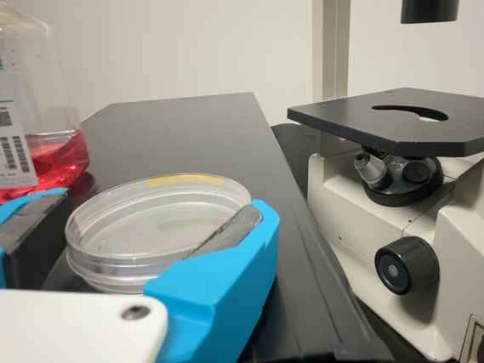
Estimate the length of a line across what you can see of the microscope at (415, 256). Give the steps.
True size: about 26.4 cm
Edges: (415, 89), (415, 348)
Apparent size = 348 - 89 = 259 px
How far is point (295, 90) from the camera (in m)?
1.01
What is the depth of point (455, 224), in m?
0.27
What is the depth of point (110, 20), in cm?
90.4
